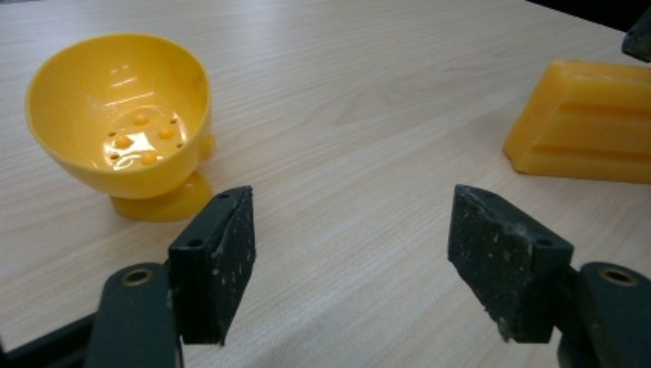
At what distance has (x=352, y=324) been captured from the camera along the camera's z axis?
143 mm

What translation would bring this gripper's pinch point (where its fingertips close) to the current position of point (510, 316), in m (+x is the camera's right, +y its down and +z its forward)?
(0.031, 0.021, -0.041)

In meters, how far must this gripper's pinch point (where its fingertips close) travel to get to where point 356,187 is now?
0.088

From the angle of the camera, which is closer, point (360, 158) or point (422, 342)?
point (422, 342)

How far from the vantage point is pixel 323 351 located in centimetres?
13.3

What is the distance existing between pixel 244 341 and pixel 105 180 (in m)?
0.082

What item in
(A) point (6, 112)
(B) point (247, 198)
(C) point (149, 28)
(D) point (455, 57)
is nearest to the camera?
(B) point (247, 198)

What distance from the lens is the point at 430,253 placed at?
6.80 inches

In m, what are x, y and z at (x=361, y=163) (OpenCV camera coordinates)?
(0.023, -0.014, 0.218)

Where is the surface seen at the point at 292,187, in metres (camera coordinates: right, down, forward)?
(-0.019, 0.002, 0.195)

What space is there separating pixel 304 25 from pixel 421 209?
28.3 centimetres

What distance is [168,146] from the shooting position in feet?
0.572

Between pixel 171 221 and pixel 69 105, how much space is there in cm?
7.5

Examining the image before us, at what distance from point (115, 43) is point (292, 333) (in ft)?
0.596

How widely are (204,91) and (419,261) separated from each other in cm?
13.7

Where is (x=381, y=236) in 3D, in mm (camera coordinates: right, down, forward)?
(30, 28, 177)

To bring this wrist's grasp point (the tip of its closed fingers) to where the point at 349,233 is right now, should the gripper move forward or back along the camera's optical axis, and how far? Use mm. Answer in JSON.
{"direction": "forward", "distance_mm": 63}

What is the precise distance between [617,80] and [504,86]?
143mm

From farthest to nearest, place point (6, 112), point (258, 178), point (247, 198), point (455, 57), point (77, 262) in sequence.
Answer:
point (455, 57) → point (6, 112) → point (258, 178) → point (77, 262) → point (247, 198)

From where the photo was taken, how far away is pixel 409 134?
247 mm

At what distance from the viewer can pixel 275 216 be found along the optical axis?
0.588 feet

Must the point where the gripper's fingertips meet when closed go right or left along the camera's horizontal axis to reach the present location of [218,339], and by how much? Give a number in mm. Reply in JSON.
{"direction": "left", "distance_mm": 32}

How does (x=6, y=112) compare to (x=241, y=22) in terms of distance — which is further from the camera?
(x=241, y=22)

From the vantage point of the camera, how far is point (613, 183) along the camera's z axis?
232 millimetres

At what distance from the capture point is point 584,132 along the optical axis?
8.03 inches

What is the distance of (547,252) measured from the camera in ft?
0.215

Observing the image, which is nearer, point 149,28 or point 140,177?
point 140,177
